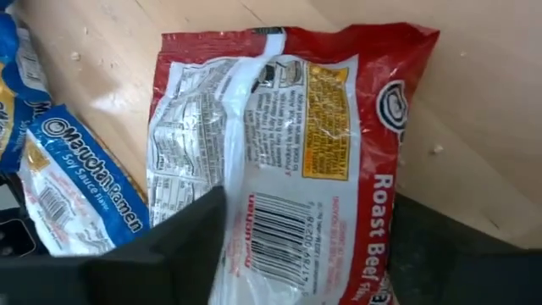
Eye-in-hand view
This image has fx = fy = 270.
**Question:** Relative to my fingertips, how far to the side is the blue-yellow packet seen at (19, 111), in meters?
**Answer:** Left 0.216m.

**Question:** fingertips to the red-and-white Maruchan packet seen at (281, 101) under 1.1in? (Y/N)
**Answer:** N.

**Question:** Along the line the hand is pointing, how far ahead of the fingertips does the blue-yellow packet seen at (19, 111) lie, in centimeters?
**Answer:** 12.3cm.

